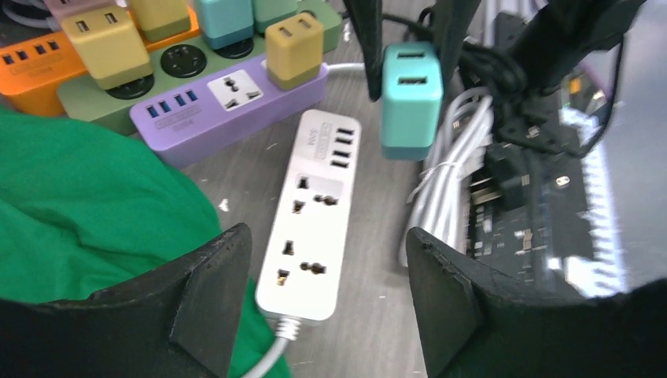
the white power strip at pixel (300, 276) is the destination; in depth from the camera, the plug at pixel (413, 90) goes farther
Vertical direction in the photo, the plug to the white power strip: down.
Decreasing the gripper's distance from the white power strip requires a lateral move to the left.
The horizontal direction the plug must move in the image to reach the white power strip is left.
